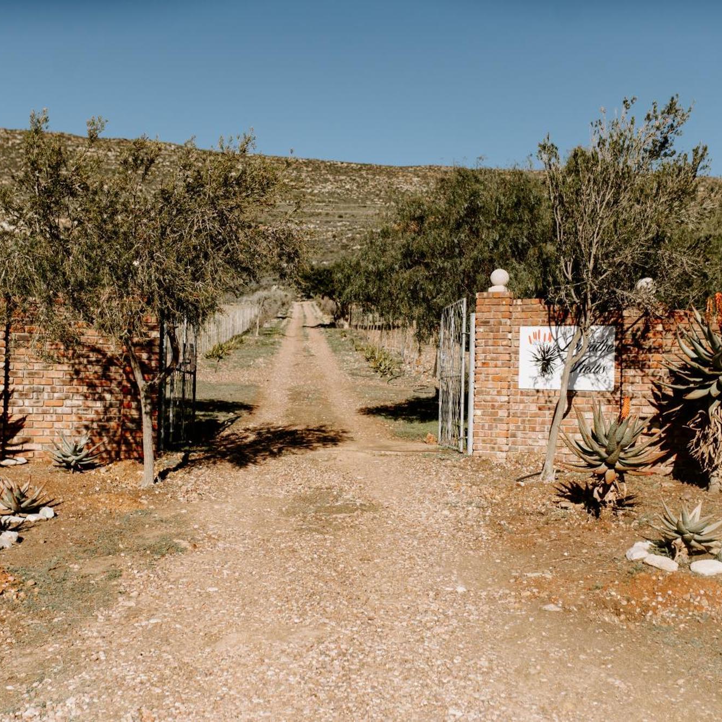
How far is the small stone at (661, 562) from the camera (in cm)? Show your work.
Edges: (644, 556), (678, 568)
True size ≈ 34.8 cm
Size in pixels = √((678 − 644)² + (568 − 556)²) = 36 px
Focal length ≈ 690 px
Depth = focal length × true size / size in pixels = 690 × 34.8 / 36 = 667.0 cm
